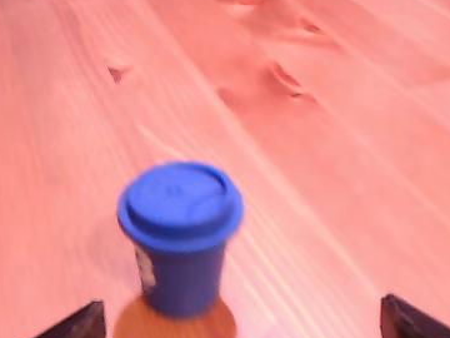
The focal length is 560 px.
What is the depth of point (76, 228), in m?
0.21
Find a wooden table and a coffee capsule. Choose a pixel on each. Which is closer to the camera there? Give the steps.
Wooden table: at (376, 109), depth ≈ 28.5 cm
Coffee capsule: at (178, 238), depth ≈ 15.2 cm
Depths: 15.2 < 28.5
Answer: coffee capsule
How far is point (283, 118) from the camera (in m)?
0.28
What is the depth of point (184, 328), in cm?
17.6
